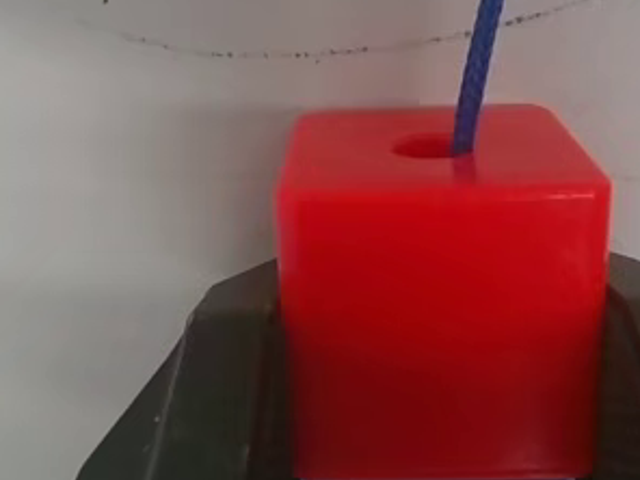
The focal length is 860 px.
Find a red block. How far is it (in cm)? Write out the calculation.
Location: (440, 275)
Endpoints: (282, 294), (604, 294)
Size in the image = 604 - 282 = 322 px
True size: about 2.9 cm
Depth = focal length * true size / size in the image = 860 * 2.9 / 322 = 7.7 cm
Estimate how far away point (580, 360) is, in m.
0.078
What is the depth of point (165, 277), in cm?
11.4
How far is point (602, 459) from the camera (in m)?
0.079
